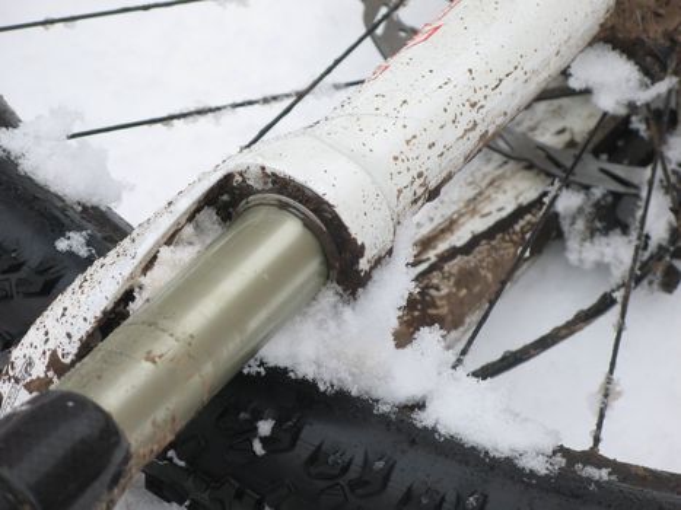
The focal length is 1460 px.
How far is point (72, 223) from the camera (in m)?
0.451
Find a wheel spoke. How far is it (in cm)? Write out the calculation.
Position in the image: (565, 327)
Edges: (477, 378), (668, 254)
Span in the image = √((668 − 477)² + (378 − 254)²) = 228 px
Actual span ≈ 8.5 cm
Distance from the camera = focal length × actual span ÷ span in the image = 1460 × 8.5 ÷ 228 = 54.4 cm
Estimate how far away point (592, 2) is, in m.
0.496
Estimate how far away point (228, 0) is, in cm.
69.8
